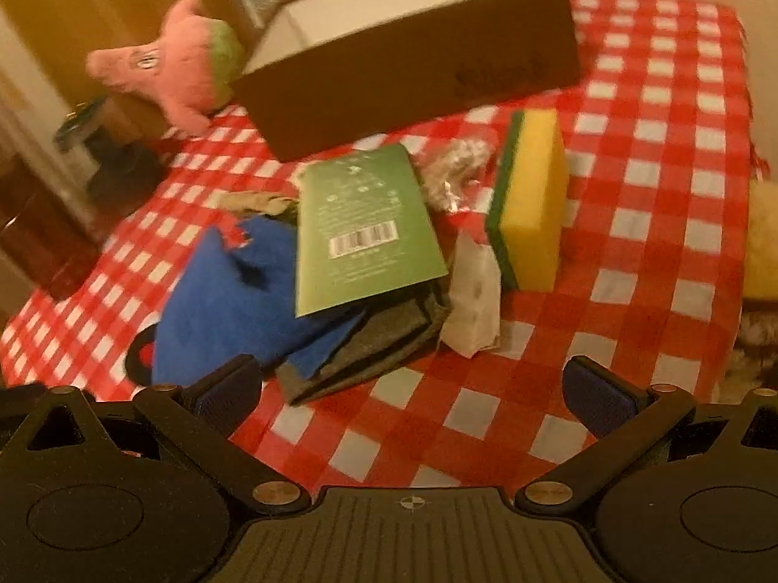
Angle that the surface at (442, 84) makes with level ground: 89 deg
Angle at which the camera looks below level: 50 deg
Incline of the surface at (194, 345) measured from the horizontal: 35 deg
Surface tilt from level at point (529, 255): 89 deg
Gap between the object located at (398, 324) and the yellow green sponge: 1.5 in
